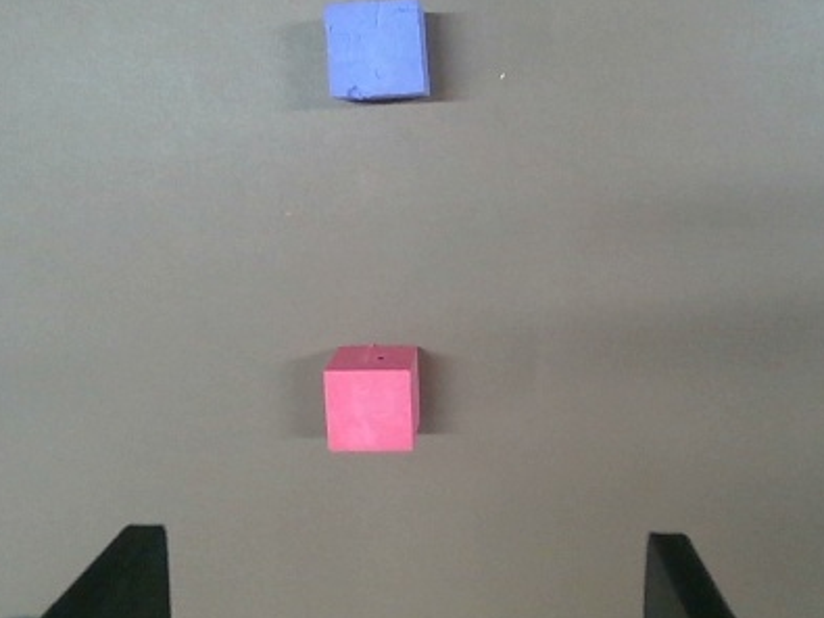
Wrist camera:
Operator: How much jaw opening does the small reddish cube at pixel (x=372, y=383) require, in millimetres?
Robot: 63 mm.
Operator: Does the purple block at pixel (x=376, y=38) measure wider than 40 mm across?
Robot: Yep.
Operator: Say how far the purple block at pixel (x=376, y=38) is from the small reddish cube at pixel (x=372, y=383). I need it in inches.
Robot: 9.0 in.
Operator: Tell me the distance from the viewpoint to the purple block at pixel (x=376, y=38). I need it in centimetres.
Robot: 51.4 cm.
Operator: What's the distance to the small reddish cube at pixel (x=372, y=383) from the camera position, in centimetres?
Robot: 55.5 cm.
